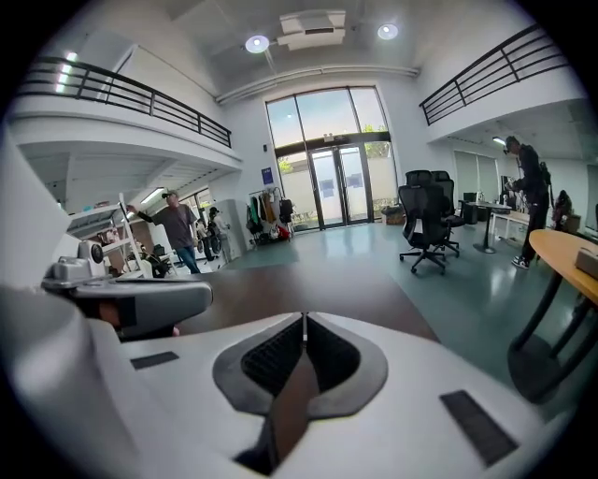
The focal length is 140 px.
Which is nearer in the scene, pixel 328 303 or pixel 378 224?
pixel 328 303

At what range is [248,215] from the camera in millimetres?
3986

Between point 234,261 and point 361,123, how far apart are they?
5381 mm

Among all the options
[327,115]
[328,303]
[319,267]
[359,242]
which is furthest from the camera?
[327,115]

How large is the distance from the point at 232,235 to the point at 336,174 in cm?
361.5

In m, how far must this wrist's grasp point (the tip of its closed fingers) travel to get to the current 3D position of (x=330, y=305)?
0.277

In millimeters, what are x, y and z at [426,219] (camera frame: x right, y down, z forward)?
(1361, -262, 1235)

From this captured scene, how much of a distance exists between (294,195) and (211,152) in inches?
99.54

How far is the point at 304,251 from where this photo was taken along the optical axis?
301.0cm

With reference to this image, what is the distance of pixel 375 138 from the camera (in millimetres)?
3394

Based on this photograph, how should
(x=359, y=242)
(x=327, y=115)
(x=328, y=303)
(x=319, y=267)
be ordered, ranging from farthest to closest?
1. (x=327, y=115)
2. (x=359, y=242)
3. (x=319, y=267)
4. (x=328, y=303)

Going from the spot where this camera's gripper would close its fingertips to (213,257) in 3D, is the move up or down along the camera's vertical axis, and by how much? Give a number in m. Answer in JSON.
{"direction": "down", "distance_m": 0.449}

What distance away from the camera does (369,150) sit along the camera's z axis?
355.6 cm

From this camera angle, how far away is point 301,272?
0.523 m

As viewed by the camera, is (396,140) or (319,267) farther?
(396,140)

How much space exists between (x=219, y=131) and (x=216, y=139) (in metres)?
0.344

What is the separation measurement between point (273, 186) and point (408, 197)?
344.5 cm

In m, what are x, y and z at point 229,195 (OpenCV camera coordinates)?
(-2.293, -1.496, 4.052)

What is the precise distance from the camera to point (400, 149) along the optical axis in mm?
3153

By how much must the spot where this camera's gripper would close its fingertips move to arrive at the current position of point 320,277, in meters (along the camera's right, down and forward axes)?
(0.070, 0.065, 0.372)

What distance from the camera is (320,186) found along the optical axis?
13.355 feet

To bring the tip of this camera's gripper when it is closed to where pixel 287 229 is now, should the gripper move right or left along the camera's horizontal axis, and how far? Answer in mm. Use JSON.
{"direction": "left", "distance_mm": 420}

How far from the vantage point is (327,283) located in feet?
1.455

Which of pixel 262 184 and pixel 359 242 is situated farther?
pixel 262 184

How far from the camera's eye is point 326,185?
4048 mm

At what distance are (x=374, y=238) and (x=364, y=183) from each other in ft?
6.471

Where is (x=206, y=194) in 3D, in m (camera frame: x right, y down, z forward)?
(-3.335, -1.728, 4.266)
